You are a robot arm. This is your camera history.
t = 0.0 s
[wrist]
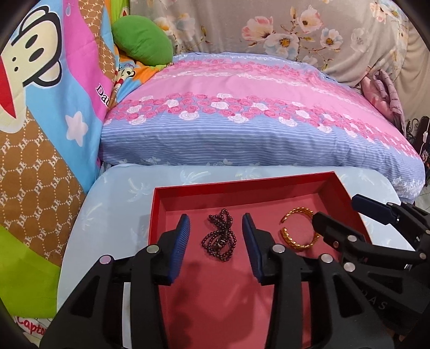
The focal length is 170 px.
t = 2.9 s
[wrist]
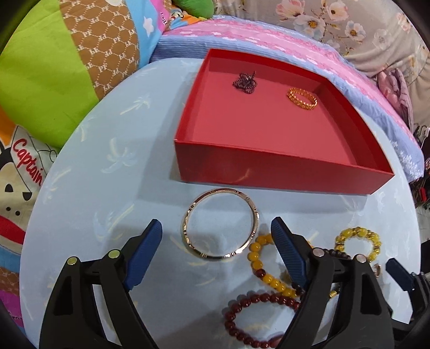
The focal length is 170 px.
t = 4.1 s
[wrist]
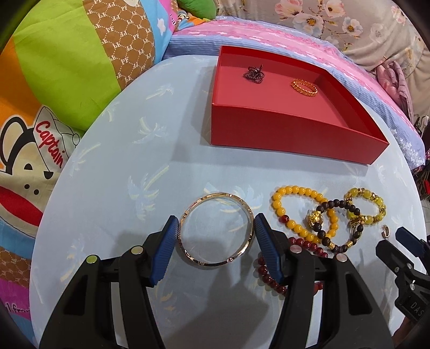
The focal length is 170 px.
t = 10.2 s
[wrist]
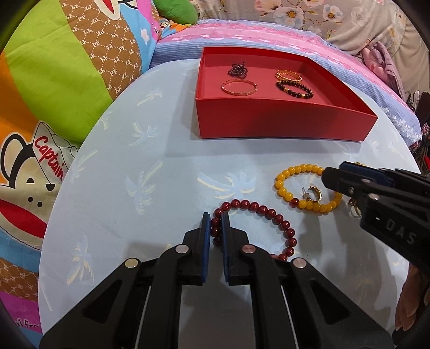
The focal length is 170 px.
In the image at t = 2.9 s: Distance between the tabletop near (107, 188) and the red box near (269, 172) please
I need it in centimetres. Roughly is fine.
14 cm.
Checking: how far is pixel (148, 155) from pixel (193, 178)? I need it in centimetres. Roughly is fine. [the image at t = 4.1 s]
6 cm.
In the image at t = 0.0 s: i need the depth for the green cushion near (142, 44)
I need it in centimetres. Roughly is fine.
45 cm.
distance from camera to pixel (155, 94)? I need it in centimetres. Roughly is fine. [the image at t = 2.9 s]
21 cm.
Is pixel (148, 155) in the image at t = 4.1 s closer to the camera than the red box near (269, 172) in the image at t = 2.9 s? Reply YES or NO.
NO.
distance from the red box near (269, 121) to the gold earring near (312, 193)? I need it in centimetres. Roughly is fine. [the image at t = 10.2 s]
8 cm.
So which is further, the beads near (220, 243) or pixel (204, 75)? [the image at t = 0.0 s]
Pixel (204, 75).
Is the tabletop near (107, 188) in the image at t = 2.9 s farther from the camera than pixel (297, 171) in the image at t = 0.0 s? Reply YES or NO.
NO.
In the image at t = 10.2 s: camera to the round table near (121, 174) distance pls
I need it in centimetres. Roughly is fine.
15 cm.
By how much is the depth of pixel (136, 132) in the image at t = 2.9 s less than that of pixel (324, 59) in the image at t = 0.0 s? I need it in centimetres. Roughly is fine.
52 cm.
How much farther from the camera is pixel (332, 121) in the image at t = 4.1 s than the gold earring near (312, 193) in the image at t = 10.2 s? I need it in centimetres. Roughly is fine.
8 cm.
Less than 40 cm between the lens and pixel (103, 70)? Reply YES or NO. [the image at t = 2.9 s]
YES.
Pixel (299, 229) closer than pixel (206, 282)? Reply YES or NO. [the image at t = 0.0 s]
NO.
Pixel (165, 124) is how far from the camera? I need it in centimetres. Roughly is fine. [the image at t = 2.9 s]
18 cm.
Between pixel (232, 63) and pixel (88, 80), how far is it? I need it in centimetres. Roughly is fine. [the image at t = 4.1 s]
27 cm.
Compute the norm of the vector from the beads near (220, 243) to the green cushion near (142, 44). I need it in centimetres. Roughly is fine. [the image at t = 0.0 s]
72 cm.
